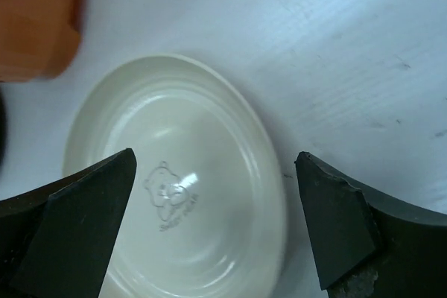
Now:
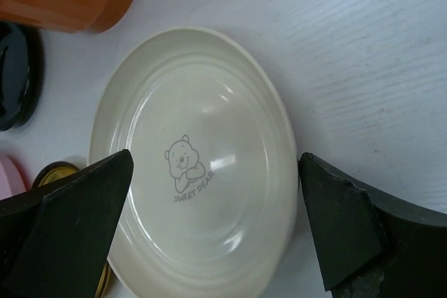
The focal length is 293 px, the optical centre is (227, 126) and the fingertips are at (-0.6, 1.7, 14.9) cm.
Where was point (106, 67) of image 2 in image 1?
[66, 109]
